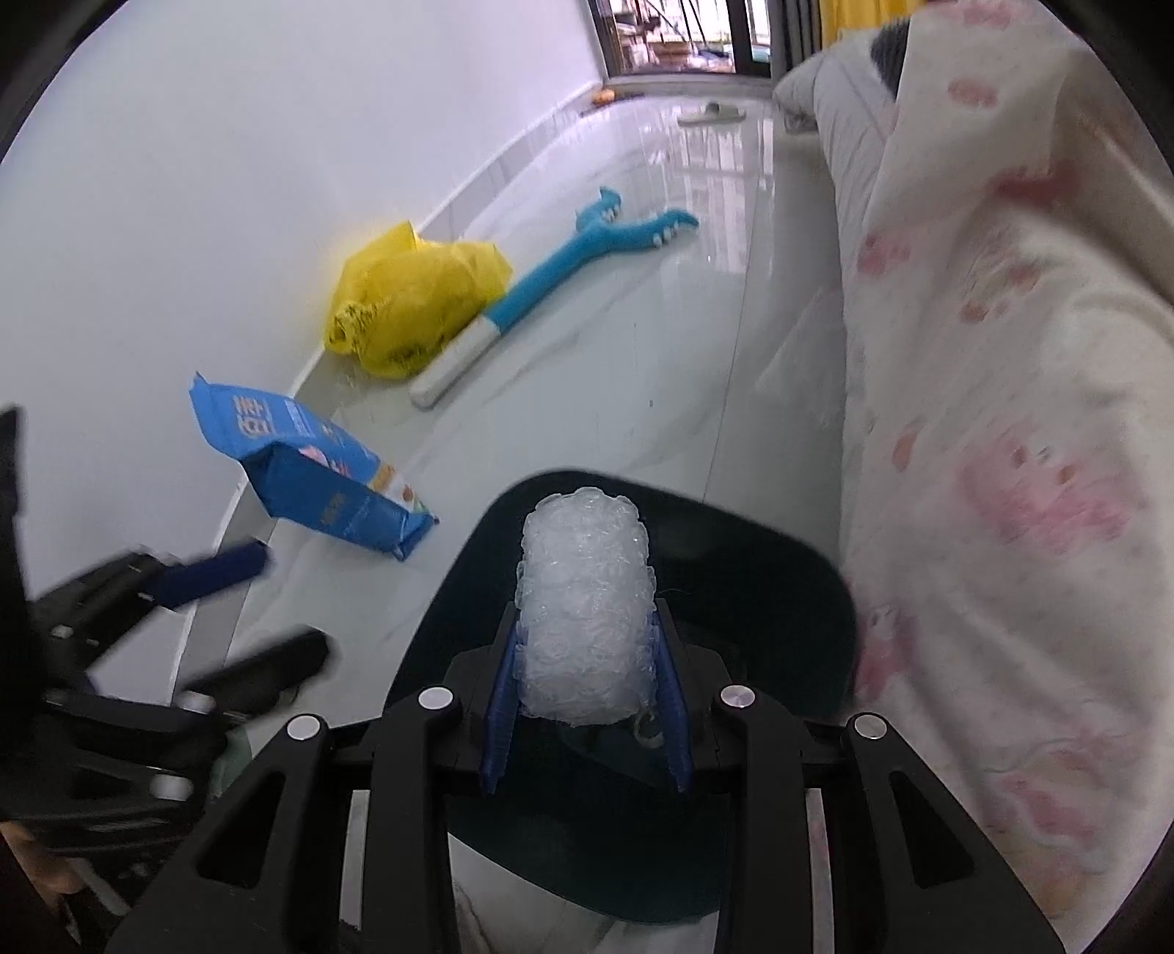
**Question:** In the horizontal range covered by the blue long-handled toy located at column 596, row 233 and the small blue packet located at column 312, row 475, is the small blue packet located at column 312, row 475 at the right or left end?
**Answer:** Left.

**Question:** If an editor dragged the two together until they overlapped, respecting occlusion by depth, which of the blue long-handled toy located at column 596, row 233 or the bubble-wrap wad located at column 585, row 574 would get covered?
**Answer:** The blue long-handled toy.

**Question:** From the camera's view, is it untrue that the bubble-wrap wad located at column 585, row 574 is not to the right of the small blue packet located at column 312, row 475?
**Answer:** Yes.

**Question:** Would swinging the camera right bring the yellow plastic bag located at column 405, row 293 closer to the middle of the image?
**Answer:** No.

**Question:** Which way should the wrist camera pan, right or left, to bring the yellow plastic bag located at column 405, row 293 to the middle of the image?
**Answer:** Left.

